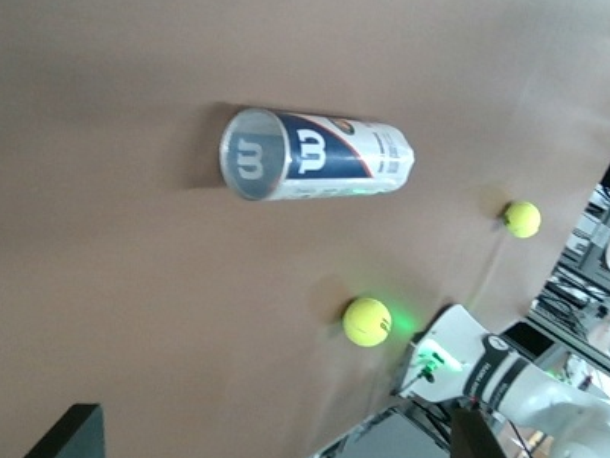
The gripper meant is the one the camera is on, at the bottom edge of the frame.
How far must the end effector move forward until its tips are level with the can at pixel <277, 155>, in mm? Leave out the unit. 328
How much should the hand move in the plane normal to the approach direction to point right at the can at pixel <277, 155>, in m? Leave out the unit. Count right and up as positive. (-0.021, 0.086)
